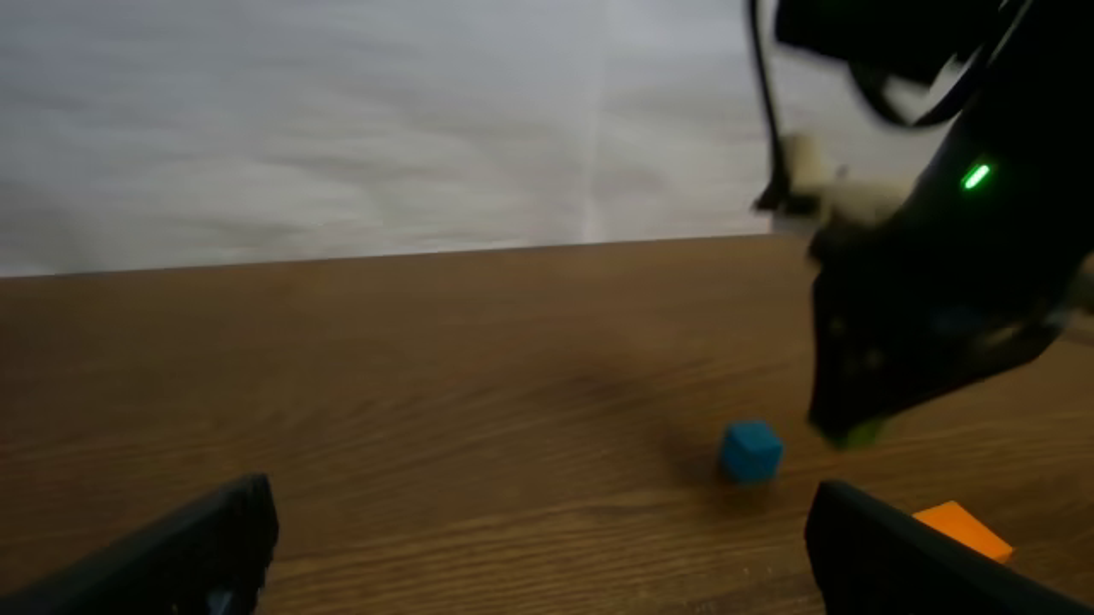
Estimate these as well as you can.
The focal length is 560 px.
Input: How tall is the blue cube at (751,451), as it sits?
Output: 26mm
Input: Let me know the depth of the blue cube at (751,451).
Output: 343mm
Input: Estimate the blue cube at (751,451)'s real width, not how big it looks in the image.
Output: 37mm
